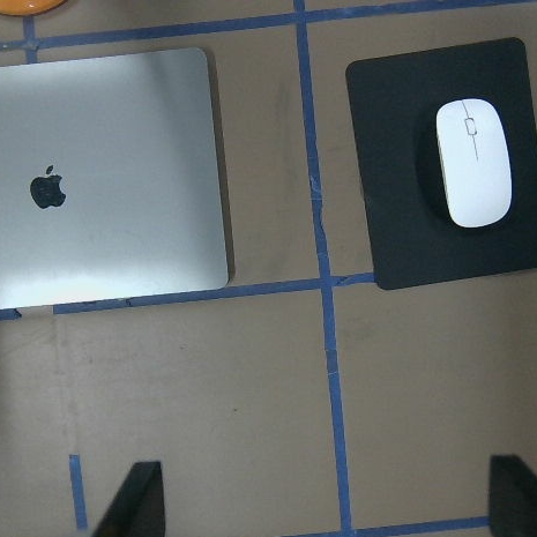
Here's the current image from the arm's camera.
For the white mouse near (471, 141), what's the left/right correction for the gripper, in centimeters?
right: 14.5
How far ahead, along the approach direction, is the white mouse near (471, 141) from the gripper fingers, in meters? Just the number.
0.313
